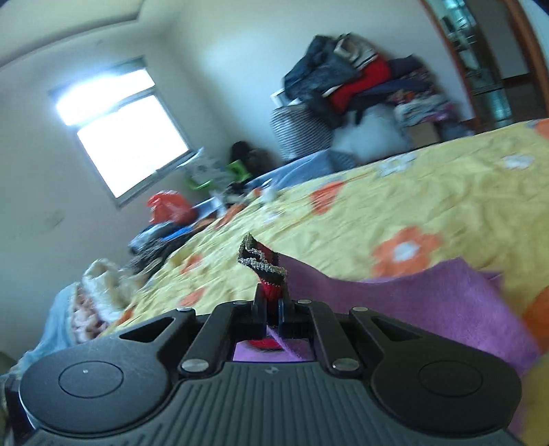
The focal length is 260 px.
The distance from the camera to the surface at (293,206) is sixty-seven centimetres.
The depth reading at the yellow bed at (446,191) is thirty-four centimetres.
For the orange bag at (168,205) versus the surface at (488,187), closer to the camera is the surface at (488,187).
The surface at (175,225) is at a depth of one hundred thirty-eight centimetres.
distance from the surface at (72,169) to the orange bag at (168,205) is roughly one hundred seventeen centimetres
